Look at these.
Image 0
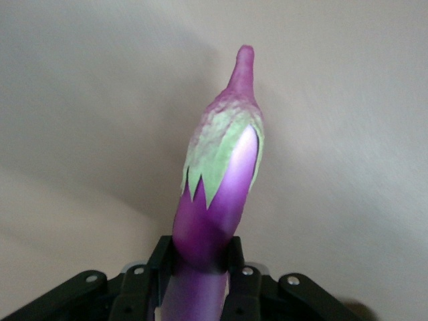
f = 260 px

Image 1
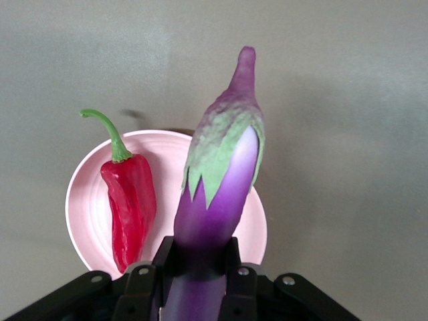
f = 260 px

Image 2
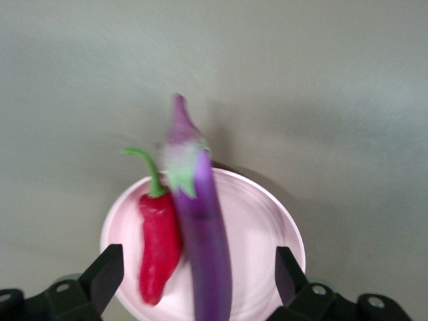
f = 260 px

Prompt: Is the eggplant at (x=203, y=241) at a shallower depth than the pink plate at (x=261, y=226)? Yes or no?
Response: Yes

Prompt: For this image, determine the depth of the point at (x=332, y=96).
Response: ~0.221m

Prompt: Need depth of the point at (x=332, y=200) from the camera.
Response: ~0.245m

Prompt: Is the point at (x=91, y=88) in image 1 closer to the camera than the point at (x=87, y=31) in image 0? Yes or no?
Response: No

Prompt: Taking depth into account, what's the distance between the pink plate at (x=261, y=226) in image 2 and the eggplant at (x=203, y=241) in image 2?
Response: ~0.066m

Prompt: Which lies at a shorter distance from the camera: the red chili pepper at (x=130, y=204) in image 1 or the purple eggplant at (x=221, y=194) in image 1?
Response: The purple eggplant

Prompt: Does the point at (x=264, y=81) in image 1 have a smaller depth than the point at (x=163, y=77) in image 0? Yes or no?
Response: No

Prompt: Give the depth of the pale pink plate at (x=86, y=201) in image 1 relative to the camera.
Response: ~0.268m

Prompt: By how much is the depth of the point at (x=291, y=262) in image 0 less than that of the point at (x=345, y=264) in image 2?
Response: 0.048m

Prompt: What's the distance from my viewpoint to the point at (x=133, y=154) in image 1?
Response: ~0.240m

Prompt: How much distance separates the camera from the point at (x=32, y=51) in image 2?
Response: ~0.240m

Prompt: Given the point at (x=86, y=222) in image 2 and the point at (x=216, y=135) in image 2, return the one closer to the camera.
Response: The point at (x=216, y=135) in image 2

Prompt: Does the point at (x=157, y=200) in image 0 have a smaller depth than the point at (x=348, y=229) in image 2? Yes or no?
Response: Yes

